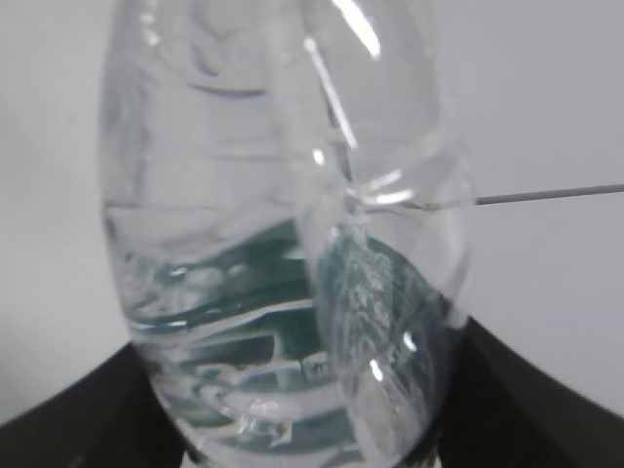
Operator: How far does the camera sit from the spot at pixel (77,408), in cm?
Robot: It's roughly 7.1cm from the lens.
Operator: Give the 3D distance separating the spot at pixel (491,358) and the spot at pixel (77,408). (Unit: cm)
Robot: It's about 6.8cm.
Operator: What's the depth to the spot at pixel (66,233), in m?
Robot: I'd estimate 0.312m.
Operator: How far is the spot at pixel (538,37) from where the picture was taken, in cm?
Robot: 24.7cm, roughly.
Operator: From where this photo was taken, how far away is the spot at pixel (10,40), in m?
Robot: 0.281m from the camera.
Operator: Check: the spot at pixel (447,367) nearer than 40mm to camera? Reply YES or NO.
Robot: NO.
